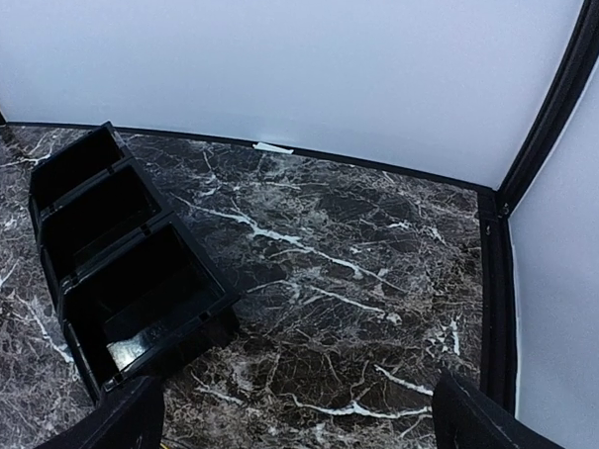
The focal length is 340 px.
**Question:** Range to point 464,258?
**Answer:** 38 centimeters

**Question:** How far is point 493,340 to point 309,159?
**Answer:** 34 centimeters

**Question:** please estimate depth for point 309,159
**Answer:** 49 centimeters

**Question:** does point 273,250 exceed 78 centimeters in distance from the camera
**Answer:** no

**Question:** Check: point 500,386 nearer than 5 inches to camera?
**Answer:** no

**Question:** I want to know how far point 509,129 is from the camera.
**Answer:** 39 centimeters

